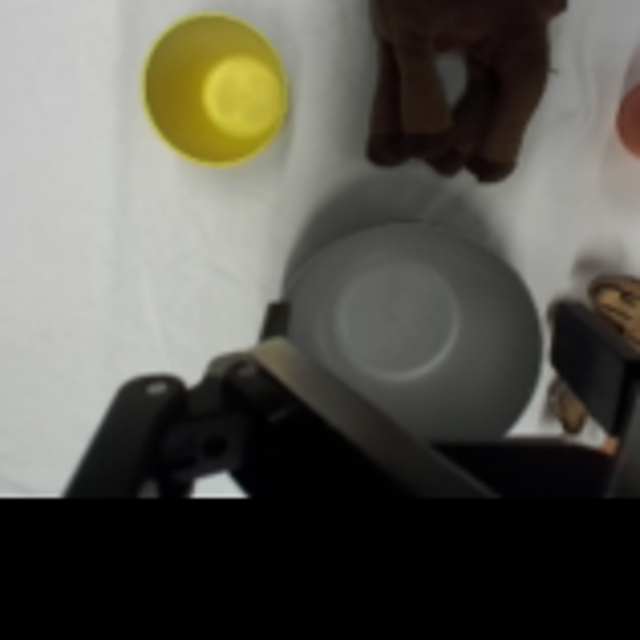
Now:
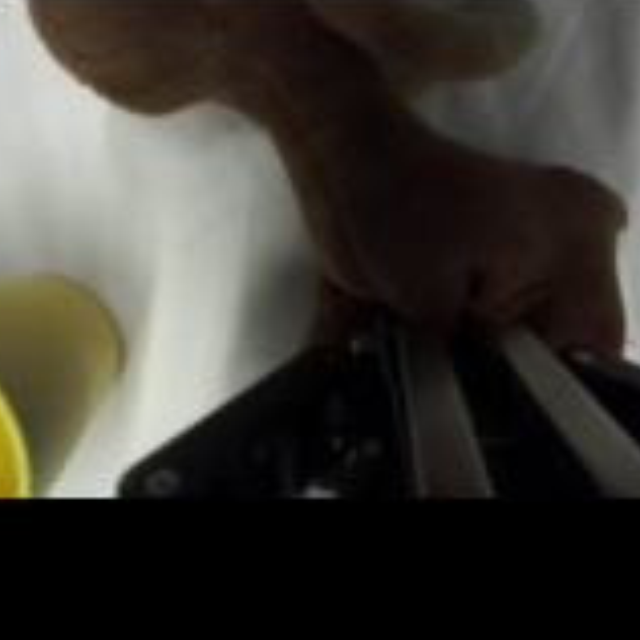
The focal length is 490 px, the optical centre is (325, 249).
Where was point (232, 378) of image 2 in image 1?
[346, 112]
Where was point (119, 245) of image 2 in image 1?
[284, 34]
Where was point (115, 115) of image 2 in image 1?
out of view
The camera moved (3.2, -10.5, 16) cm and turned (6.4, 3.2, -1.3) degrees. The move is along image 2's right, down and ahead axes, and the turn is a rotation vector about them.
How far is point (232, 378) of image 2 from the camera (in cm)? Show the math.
In image 1: (346, 112)
Lens distortion: small
Corrected for the turn = (346, 112) rotated by (-6.4, -3.2, 1.3) degrees = (321, 170)
Parallax in y = 170 - 378 = -208 px
Pixels from centre = 170 - 249 = -79 px
Depth = (focal length · move down - pixels from centre · move ahead) / parallax = (490 · (-10.5) - (-79) · 16) / (-208) = (-5145 - (-1264)) / (-208) = -3881 / (-208) = 18.7 cm
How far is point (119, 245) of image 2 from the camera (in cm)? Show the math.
In image 1: (284, 34)
Lens distortion: small
Corrected for the turn = (284, 34) rotated by (-6.4, -3.2, 1.3) degrees = (263, 94)
Parallax in y = 94 - 245 = -151 px
Pixels from centre = 94 - 249 = -155 px
Depth = (focal length · move down - pixels from centre · move ahead) / parallax = (490 · (-10.5) - (-155) · 16) / (-151) = (-5145 - (-2480)) / (-151) = -2665 / (-151) = 17.6 cm
